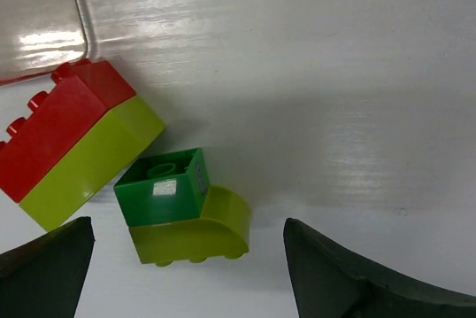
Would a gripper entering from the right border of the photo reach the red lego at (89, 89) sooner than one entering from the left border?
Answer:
no
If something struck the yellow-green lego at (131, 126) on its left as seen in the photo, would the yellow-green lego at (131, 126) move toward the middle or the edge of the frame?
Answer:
the middle
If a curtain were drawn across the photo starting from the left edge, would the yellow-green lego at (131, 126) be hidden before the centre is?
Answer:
yes
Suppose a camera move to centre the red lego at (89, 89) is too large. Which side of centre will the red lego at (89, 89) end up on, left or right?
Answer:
right
